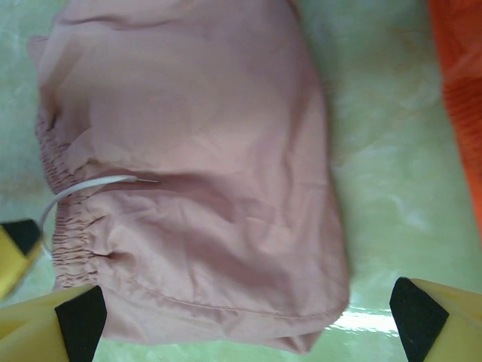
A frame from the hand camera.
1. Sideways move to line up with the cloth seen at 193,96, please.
left by 38 mm
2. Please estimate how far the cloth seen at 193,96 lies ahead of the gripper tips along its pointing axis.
about 146 mm
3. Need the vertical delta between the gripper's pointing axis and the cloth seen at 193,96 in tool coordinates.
up by 40 mm
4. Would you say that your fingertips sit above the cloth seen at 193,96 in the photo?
no
